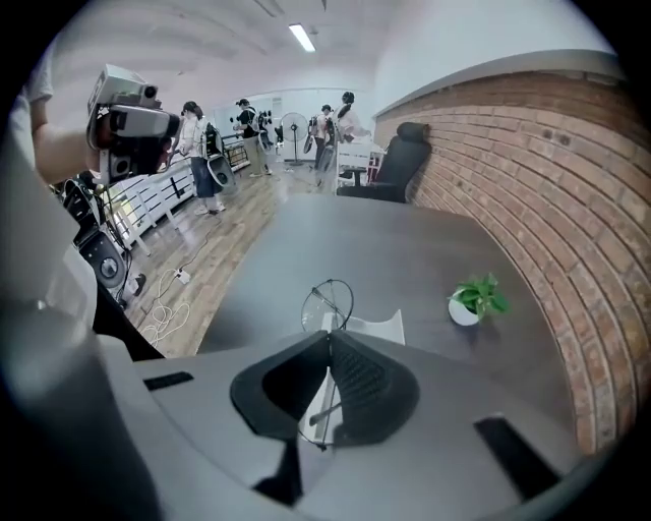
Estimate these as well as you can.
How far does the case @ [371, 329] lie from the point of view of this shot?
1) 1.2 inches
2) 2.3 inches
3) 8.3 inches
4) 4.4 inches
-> 3
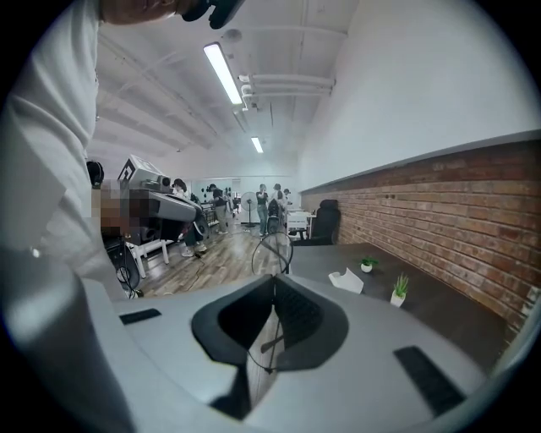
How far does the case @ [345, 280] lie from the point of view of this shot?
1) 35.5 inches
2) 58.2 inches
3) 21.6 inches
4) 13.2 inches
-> 3
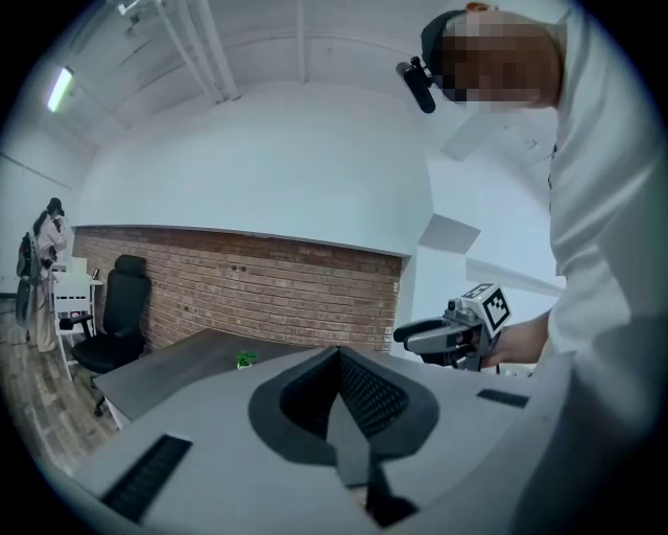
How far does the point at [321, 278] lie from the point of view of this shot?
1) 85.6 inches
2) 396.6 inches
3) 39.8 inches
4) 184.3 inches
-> 3
